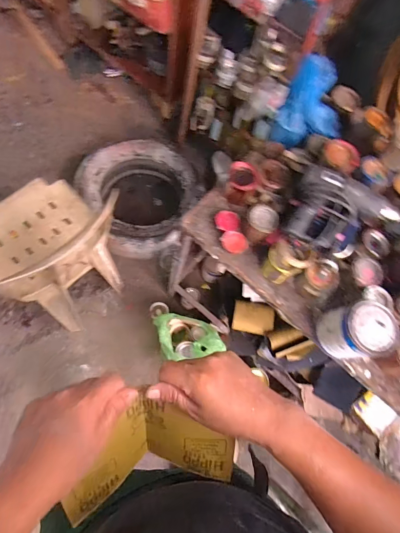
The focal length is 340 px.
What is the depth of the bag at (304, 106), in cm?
86.2
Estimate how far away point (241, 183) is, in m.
0.774
